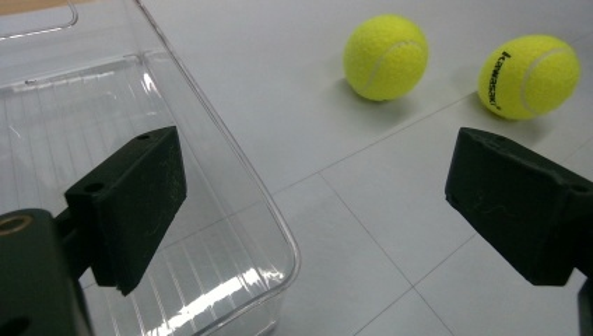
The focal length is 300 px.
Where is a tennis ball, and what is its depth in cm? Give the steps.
Location: (386, 51)
Edges: (343, 57), (427, 57)
Size in pixels = 427 − 343 = 84 px
True size ≈ 6.3 cm
Distance from the camera = focal length × true size / size in pixels = 300 × 6.3 / 84 = 22.5 cm
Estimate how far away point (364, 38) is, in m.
0.224
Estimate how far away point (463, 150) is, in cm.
8.7
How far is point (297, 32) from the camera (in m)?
0.319
